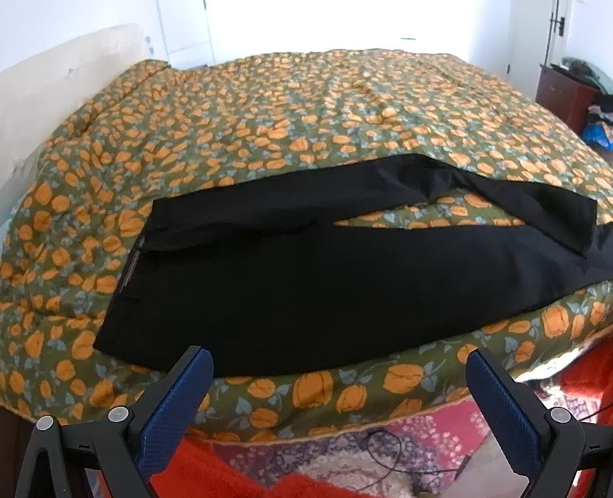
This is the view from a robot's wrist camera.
In the actual world, the surface at column 349, row 218 is how far from the black fabric pants at column 291, row 276 in cm? Number only.
14.9

how far away is the surface at column 439, row 93 from the camera in this shot
In cm, please. Number only.
89.2

